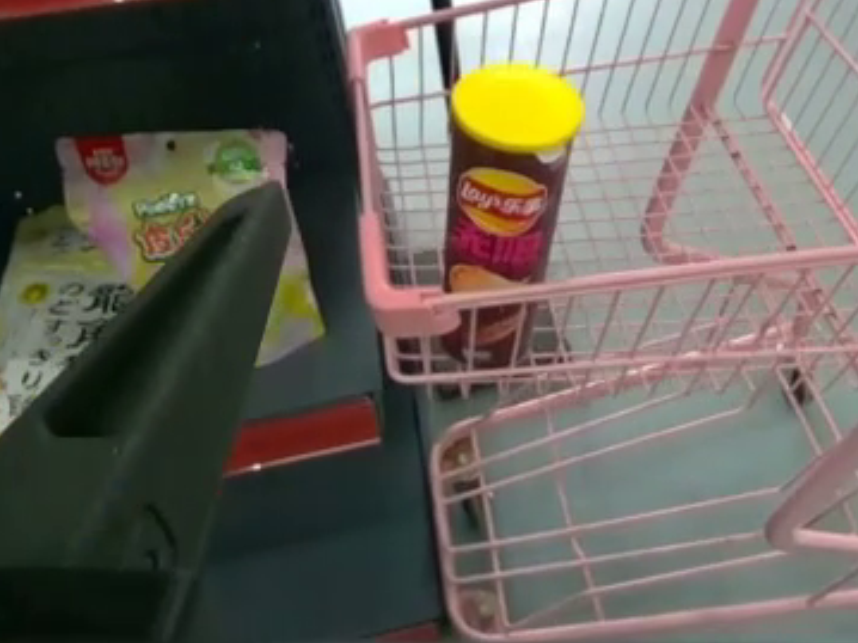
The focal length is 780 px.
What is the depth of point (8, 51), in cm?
67.0
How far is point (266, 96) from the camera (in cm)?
76.4
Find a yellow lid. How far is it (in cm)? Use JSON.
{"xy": [515, 103], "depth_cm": 40.4}
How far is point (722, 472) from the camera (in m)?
1.095
